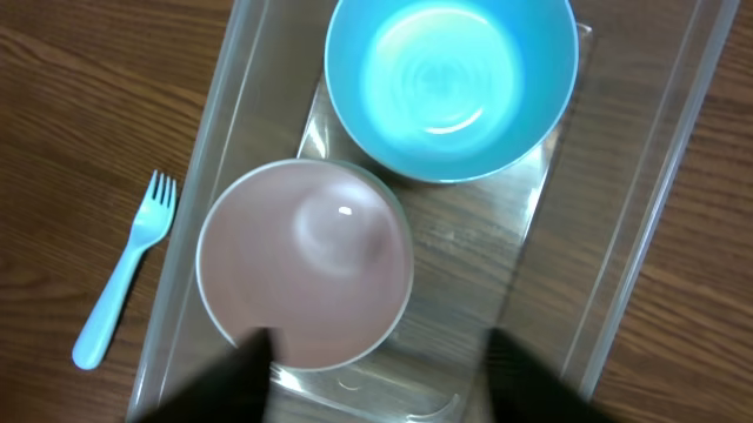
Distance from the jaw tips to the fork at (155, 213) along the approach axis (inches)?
It's 6.5 in.

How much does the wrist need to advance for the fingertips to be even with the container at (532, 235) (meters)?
The container at (532, 235): 0.147 m.

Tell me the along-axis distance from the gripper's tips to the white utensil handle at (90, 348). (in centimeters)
The white utensil handle at (90, 348): 13.5 cm.

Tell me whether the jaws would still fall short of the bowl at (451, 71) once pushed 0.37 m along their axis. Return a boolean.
False

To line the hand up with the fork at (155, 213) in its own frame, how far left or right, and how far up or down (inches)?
The in-plane displacement from the gripper axis to the fork at (155, 213) amounts to 6.0 in to the left and 1.6 in down.

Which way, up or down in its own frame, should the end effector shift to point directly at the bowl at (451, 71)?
To aim directly at the bowl at (451, 71), the end effector must shift, in its own frame, up.

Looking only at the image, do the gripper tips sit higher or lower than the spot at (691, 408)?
The gripper tips are higher in the image.

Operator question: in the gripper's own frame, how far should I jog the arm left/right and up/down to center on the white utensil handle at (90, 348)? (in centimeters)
It's 20.7 cm to the left and 13.5 cm down in the gripper's frame.

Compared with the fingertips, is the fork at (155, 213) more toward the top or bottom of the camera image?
The fork at (155, 213) is closer to the top edge than the fingertips.

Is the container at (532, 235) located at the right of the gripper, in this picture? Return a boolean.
True

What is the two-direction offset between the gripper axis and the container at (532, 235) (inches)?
Aligning the claw with the container at (532, 235) in the end effector's frame takes 4.0 in to the right and 1.8 in down.

